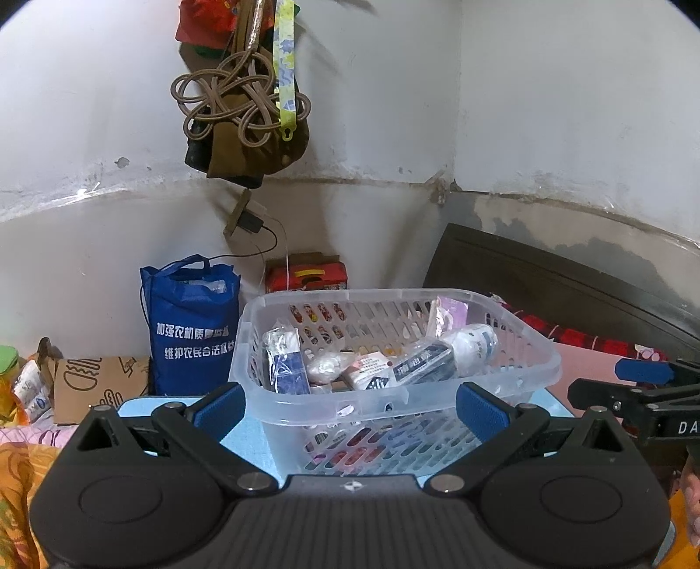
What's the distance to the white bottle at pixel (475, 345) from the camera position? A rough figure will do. The camera is 31 cm from the white bottle at pixel (475, 345).
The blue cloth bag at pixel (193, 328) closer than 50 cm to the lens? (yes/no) no
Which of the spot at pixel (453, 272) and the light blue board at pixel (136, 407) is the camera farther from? The spot at pixel (453, 272) sits farther back.
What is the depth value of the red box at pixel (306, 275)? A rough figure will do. 103 cm from the camera.
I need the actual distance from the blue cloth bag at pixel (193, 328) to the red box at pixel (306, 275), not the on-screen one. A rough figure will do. About 41 cm, straight-line.
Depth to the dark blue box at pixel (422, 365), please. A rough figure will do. It's roughly 22 cm from the lens.
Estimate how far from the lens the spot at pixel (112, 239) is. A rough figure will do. I'd say 67 cm.
